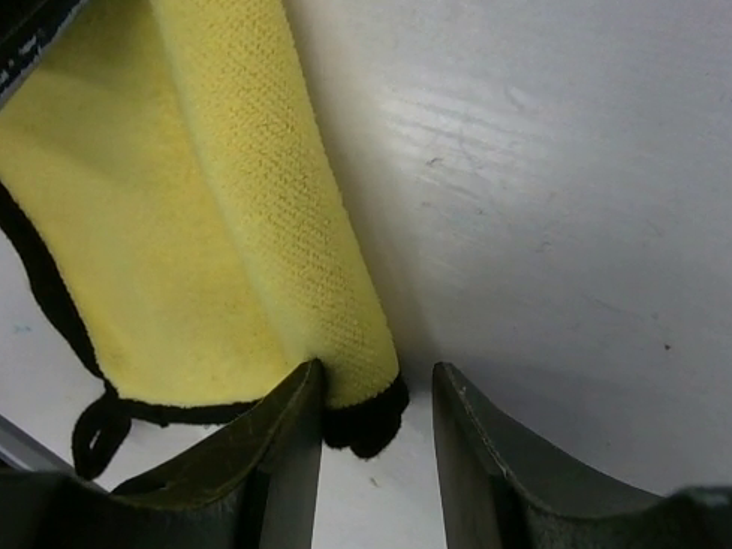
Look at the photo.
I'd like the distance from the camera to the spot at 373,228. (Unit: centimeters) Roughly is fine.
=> That's 14 centimeters.
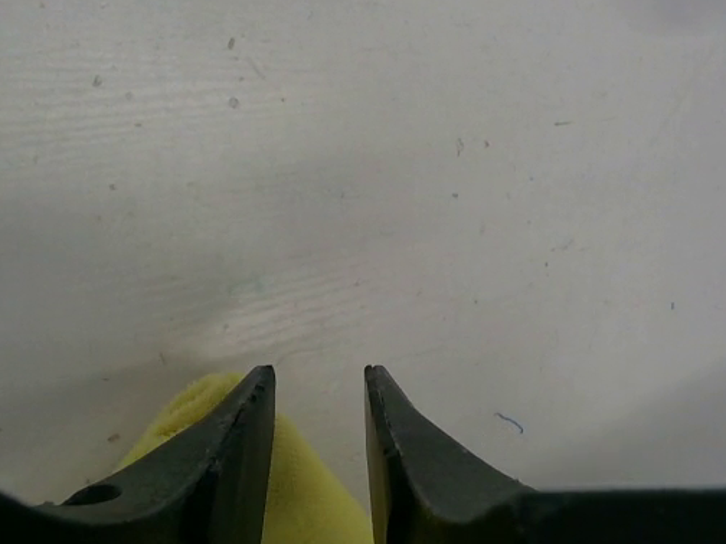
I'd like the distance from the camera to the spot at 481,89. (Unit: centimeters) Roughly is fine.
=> That's 24 centimeters.
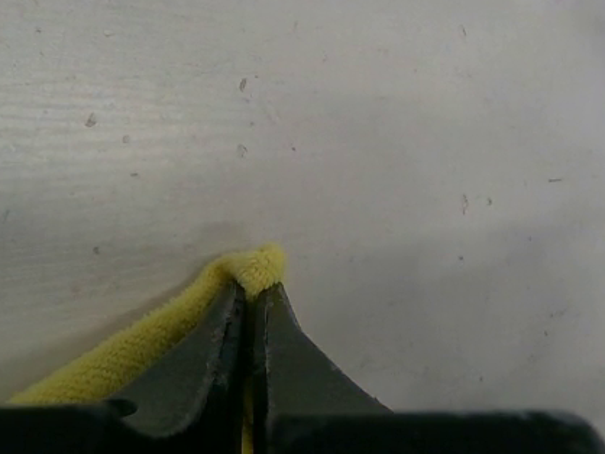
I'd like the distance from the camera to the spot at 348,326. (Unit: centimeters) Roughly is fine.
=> That's 18 centimeters.
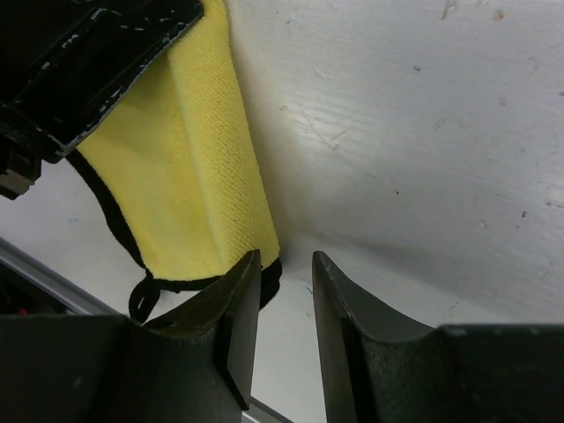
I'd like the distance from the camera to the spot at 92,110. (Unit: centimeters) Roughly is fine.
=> That's 14 centimeters.
